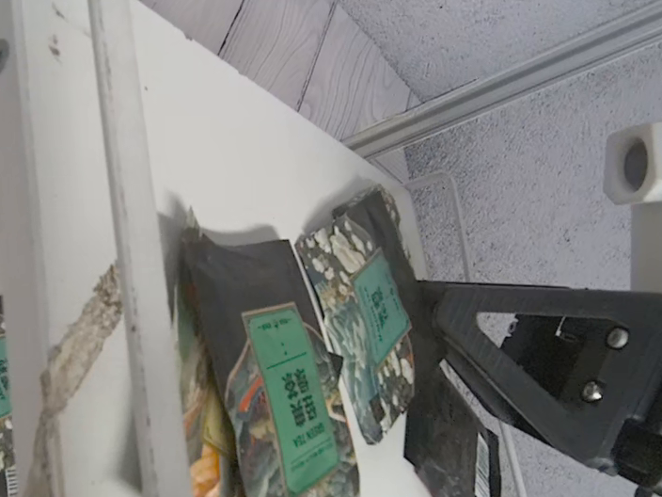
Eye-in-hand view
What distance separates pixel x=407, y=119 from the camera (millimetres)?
910 millimeters

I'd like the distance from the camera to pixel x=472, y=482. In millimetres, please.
320 millimeters

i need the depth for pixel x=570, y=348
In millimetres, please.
285 millimeters

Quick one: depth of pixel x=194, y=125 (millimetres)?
190 millimeters

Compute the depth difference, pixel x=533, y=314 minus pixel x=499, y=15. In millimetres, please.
-506 millimeters

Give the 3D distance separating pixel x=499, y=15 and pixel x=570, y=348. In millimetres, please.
572 millimeters

